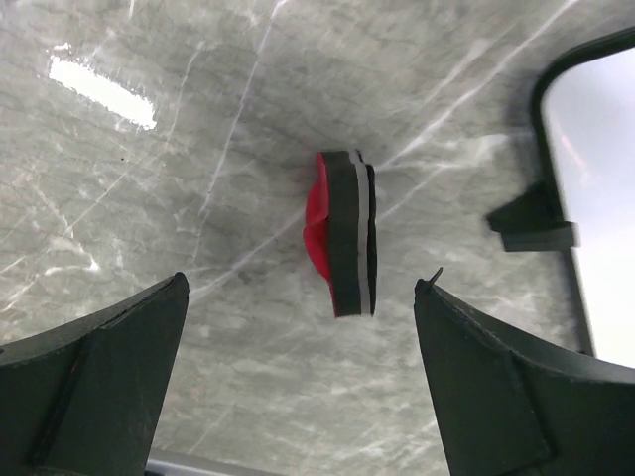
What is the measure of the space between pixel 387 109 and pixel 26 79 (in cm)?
14.0

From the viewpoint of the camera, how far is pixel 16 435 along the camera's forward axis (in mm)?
65

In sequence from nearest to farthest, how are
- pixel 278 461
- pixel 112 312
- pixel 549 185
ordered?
pixel 112 312 → pixel 549 185 → pixel 278 461

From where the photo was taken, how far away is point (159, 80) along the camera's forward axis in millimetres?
149

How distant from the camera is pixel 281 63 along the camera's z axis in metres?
0.15

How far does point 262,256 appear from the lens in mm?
193

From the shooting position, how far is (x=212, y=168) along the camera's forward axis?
16.8 centimetres

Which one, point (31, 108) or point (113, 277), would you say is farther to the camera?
point (113, 277)

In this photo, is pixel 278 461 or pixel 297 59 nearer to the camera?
pixel 297 59

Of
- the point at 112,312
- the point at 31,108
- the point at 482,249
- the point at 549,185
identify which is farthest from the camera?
the point at 482,249

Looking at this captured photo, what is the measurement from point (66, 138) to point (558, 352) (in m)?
0.18

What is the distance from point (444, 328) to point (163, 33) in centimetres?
14.3

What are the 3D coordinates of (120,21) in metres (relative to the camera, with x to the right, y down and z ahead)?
(-0.070, -0.079, 0.138)

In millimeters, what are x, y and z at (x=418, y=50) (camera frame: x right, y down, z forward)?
(42, -78, 158)

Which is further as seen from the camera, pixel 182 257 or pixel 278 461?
pixel 278 461

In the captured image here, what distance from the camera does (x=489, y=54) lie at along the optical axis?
163mm

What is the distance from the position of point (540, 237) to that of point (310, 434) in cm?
19.6

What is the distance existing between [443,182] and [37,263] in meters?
0.20

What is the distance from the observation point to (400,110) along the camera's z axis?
16.9cm

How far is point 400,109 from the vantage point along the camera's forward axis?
16.8cm

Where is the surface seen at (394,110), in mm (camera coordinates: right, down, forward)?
(34, -57, 168)

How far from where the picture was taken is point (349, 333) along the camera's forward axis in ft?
0.75

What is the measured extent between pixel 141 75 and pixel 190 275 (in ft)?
0.30
